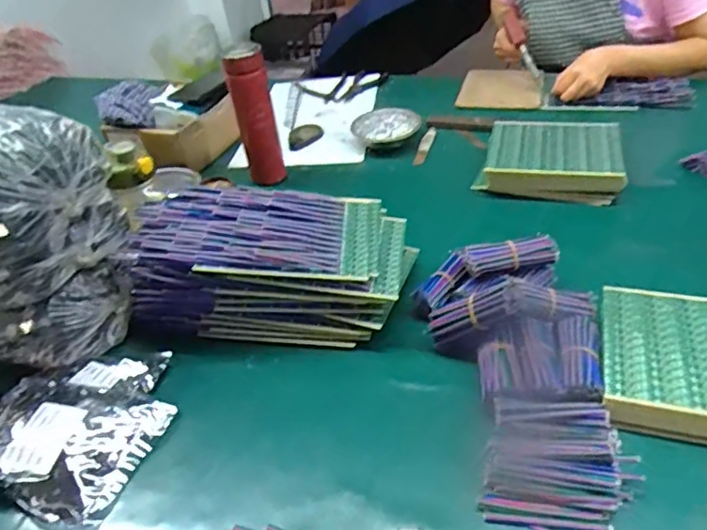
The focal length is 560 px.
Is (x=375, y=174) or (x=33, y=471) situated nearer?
(x=33, y=471)

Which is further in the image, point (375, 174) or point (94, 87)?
point (94, 87)

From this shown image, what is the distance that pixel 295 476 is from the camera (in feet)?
1.675

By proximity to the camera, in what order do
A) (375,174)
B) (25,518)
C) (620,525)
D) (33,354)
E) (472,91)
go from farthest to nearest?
(472,91) > (375,174) > (33,354) > (25,518) > (620,525)

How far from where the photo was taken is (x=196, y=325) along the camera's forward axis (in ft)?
2.270

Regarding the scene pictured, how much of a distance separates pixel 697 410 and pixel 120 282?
0.620 metres

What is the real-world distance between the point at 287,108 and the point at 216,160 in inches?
6.45

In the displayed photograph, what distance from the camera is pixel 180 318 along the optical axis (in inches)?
27.14

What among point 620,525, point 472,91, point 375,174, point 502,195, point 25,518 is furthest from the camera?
point 472,91

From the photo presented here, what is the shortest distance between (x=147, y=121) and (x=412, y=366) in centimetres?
65.2

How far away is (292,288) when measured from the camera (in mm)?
631

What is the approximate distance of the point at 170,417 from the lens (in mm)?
578

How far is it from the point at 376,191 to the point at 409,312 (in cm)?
32.0

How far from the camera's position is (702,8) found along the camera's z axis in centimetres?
103.4

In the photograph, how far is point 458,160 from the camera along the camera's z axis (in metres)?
0.942

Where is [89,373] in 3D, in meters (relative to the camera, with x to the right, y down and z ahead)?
(-0.292, 0.120, 0.622)

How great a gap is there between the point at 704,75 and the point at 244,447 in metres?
1.084

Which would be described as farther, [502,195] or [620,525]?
[502,195]

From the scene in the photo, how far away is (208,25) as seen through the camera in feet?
6.772

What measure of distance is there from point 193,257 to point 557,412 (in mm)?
410

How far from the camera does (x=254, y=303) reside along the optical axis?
25.48 inches

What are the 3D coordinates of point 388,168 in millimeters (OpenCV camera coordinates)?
(61, -166, 966)

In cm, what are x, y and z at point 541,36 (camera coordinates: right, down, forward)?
(38.4, -46.9, 115.1)
